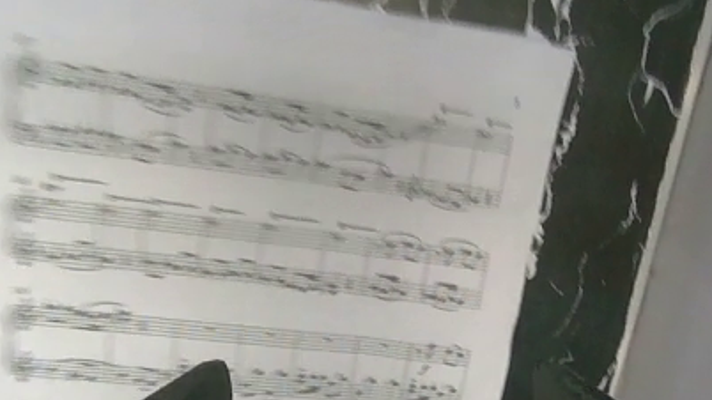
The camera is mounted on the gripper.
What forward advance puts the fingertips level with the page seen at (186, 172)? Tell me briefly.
Approx. 4.3 inches.
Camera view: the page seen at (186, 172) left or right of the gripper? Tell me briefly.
Left, as far as I can tell.
